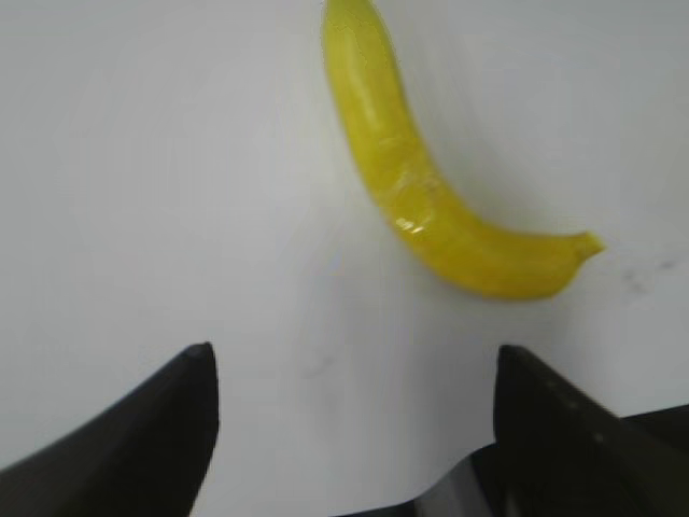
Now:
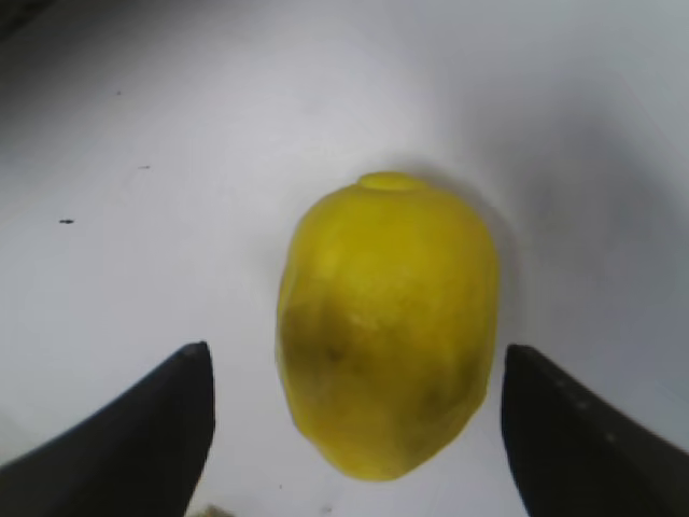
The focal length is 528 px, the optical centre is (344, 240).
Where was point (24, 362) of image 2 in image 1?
[465, 68]
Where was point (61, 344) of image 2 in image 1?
[495, 67]
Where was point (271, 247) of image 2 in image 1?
[649, 63]
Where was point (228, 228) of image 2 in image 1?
[631, 40]
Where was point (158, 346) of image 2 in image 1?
[550, 95]
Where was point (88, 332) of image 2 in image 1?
[515, 67]
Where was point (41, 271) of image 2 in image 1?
[511, 15]
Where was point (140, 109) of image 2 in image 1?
out of view
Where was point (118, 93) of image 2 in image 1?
out of view
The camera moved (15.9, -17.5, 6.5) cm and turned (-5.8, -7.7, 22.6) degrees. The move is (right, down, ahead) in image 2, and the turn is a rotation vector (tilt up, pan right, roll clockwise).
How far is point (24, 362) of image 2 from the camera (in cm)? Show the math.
Match in image 1: (465, 68)
Lens distortion: small
Without the rotation = (465, 68) rotated by (5.8, 7.7, -22.6) degrees = (454, -50)
Disparity in x = 454 − 24 = 430 px
Pixels from centre = 454 − 344 = 110 px
Depth = (focal length × move right − pixels from centre × move ahead) / disparity = (528 × 15.9 − 110 × 6.5) / 430 = (8395.2 − 715) / 430 = 7680.2 / 430 = 17.9 cm
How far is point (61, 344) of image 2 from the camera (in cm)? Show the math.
Match in image 1: (495, 67)
Lens distortion: small
Without the rotation = (495, 67) rotated by (5.8, 7.7, -22.6) degrees = (484, -66)
Disparity in x = 484 − 61 = 423 px
Pixels from centre = 484 − 344 = 140 px
Depth = (focal length × move right − pixels from centre × move ahead) / disparity = (528 × 15.9 − 140 × 6.5) / 423 = (8395.2 − 910) / 423 = 7485.2 / 423 = 17.7 cm
